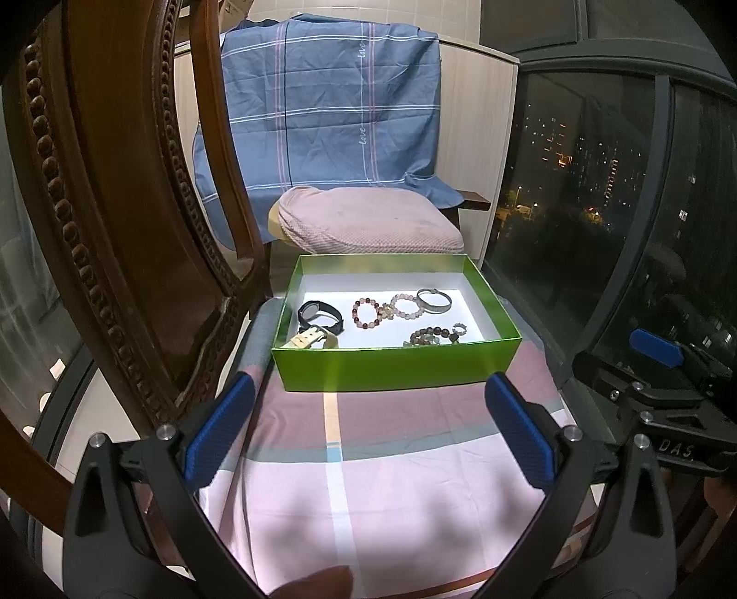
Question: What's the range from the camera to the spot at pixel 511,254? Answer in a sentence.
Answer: The depth is 1234 mm.

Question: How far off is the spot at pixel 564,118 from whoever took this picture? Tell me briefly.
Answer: Approximately 728 mm.

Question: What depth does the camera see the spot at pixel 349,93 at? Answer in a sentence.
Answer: It's roughly 883 mm from the lens.

